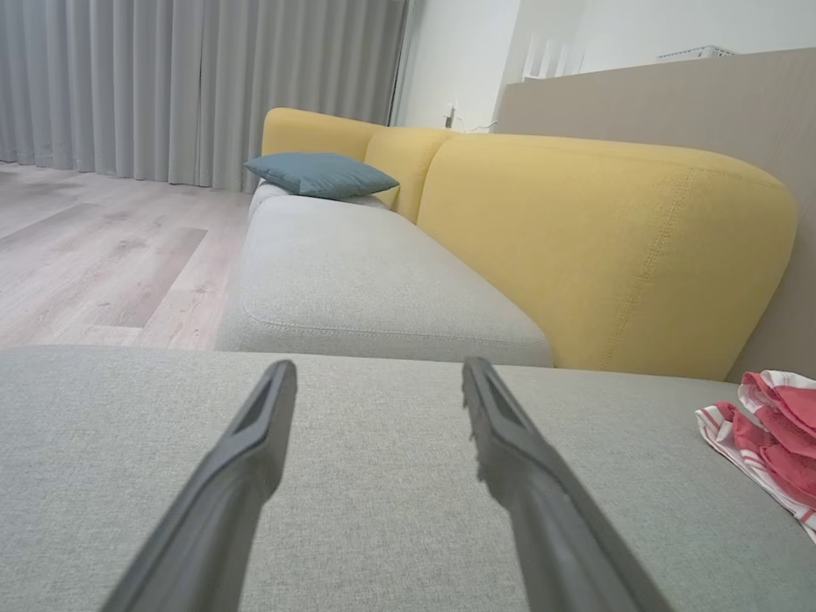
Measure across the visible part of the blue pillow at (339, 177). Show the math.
Real size ~ 64.7 cm
Opposite edges: (245, 166), (397, 184)
Size in pixels = sqrt((397 - 245)**2 + (184 - 166)**2) = 153 px
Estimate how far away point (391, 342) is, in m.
0.655
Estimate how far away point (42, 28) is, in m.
2.798
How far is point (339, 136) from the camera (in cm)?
267.2
